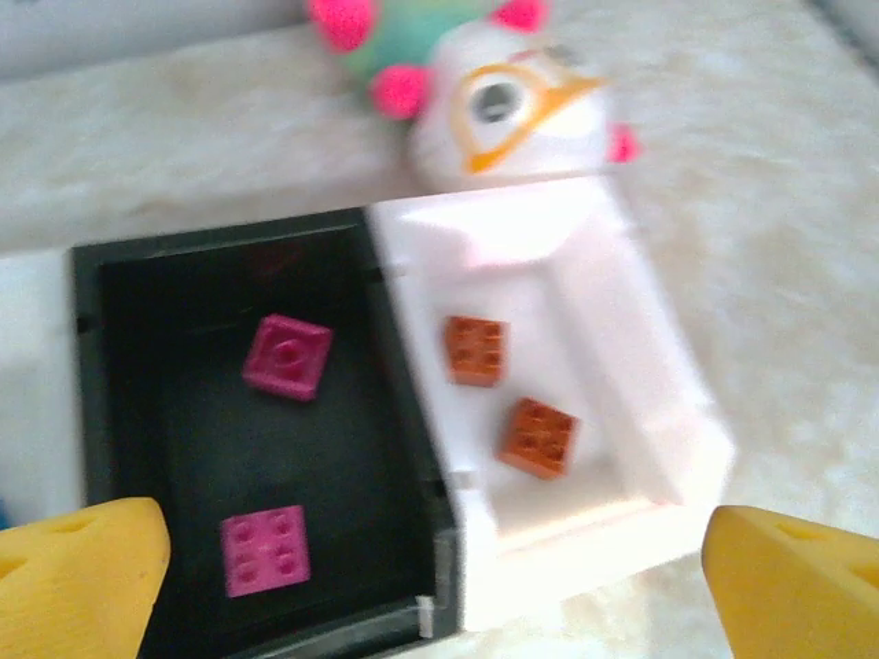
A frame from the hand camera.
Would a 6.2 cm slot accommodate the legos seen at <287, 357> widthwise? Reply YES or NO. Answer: YES.
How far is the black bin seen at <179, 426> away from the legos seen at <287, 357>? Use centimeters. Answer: About 6.1 cm.
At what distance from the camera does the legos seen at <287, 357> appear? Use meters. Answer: About 0.264 m.
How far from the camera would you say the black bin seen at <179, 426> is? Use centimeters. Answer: About 25.9 cm.
